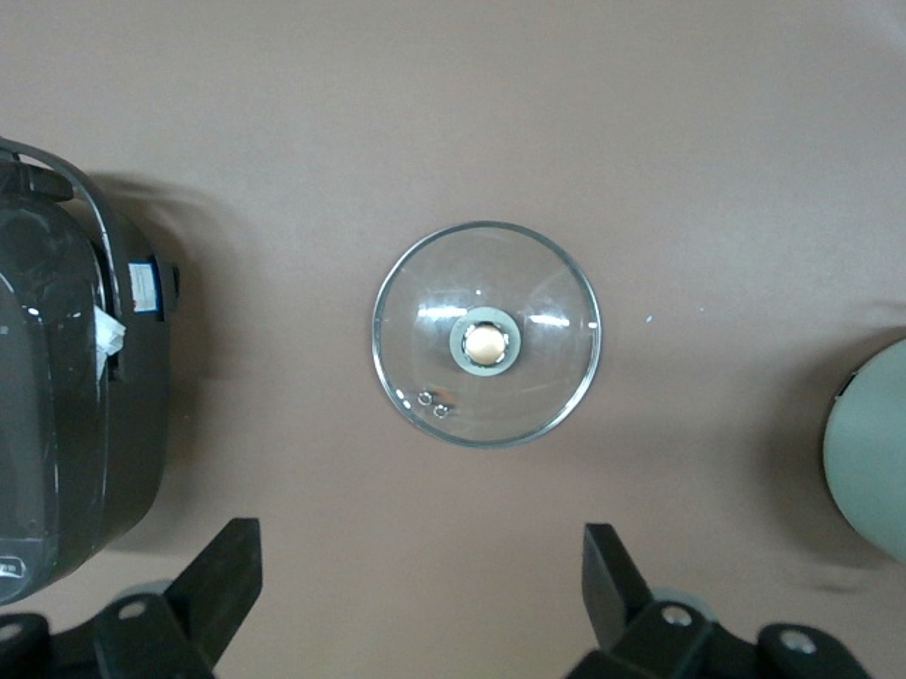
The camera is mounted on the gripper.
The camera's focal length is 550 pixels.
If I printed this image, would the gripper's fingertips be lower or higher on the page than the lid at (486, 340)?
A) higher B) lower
B
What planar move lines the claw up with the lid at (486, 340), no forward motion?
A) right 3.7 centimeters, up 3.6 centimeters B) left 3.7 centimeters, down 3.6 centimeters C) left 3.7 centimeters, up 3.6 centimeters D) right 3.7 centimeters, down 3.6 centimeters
A
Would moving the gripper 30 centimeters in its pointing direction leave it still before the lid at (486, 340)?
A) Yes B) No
A
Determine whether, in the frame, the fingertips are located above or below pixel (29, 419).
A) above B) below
B
